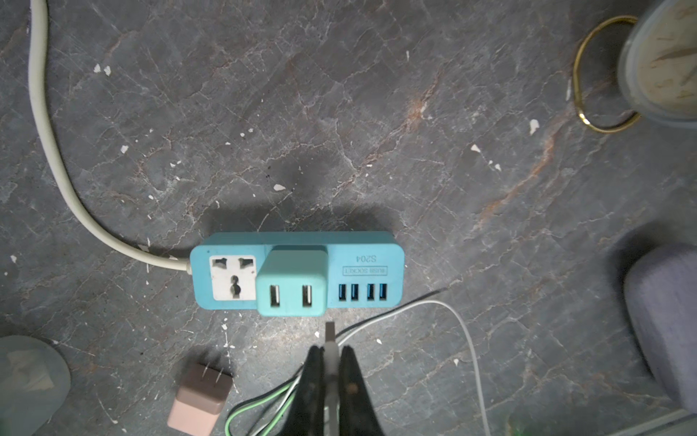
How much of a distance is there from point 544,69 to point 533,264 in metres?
0.150

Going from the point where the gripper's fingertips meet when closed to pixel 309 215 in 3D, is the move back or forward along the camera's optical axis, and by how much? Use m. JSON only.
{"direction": "forward", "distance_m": 0.110}

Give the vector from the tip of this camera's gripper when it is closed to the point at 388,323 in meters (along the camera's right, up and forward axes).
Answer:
(0.048, -0.041, 0.133)

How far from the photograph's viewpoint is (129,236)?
20.5 centimetres

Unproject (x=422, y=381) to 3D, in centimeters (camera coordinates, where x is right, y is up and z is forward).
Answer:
(8.6, -15.1, 24.3)

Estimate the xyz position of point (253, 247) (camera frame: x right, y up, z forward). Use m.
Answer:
(-0.060, -0.020, 0.178)

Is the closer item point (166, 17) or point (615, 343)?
point (166, 17)

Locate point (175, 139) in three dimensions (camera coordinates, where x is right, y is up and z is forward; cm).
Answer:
(-12.5, 5.7, 19.0)

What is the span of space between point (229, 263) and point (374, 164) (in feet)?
0.433

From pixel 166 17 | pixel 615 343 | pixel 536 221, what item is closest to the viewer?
pixel 166 17

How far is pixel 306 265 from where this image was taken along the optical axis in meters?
0.146

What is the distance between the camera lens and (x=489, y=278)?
0.221 metres

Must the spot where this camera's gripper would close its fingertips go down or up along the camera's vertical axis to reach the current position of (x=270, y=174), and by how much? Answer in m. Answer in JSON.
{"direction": "up", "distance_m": 0.084}

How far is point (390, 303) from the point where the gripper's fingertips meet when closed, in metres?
0.104

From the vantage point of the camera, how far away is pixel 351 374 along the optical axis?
2.98 inches

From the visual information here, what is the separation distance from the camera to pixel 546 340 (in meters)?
0.236

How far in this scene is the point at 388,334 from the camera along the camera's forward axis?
231 mm

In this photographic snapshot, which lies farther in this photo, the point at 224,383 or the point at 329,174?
the point at 224,383

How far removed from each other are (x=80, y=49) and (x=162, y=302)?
0.626 ft

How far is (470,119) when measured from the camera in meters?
0.192

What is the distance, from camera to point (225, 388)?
0.222 m

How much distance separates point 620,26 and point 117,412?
534mm

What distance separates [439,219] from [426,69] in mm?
110

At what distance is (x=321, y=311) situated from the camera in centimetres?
13.9

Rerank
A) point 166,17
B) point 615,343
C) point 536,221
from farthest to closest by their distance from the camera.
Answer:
point 615,343 → point 536,221 → point 166,17

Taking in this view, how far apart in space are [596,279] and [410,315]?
174 millimetres

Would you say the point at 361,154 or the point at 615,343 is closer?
the point at 361,154
